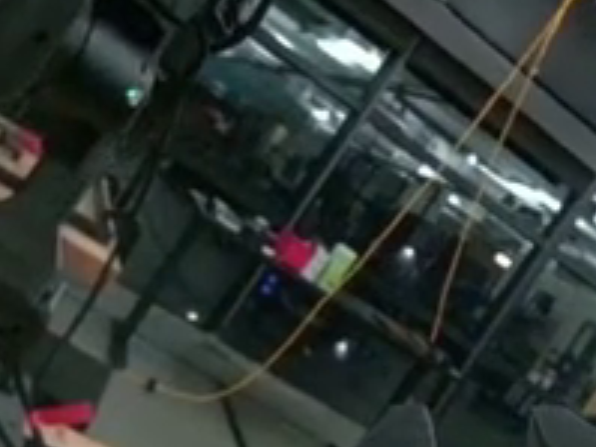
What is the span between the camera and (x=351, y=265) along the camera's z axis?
14.759 ft

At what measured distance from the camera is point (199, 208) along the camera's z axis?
4468 mm

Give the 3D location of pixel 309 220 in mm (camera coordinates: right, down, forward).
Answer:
(66, -10, 4553)

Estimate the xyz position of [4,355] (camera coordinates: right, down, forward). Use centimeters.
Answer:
(-20.8, 9.6, 72.5)

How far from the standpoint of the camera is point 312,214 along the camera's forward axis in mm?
4556

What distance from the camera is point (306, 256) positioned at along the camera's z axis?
4.476 meters

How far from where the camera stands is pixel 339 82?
4.567 m

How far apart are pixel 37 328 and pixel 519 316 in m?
4.214

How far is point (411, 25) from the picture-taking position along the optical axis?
462.4 cm

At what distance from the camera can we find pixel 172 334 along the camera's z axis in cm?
444.3

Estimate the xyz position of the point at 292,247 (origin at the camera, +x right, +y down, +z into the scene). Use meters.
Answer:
(-0.016, 0.113, 4.476)

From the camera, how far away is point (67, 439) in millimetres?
845

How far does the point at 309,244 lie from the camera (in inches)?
176.54

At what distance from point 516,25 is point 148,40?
14.551 feet
